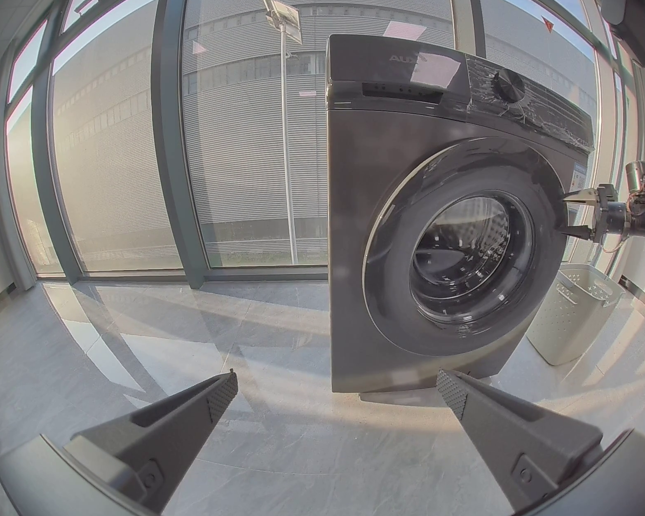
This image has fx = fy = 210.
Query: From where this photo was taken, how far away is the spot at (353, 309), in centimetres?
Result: 42.2 centimetres
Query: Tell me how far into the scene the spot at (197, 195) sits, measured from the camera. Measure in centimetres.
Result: 106.5 centimetres
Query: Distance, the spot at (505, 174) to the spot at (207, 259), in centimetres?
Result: 140.3 centimetres
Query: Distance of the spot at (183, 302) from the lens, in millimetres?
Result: 1037 millimetres
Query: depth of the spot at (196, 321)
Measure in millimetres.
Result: 903 millimetres
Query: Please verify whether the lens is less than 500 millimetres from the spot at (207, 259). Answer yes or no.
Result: No
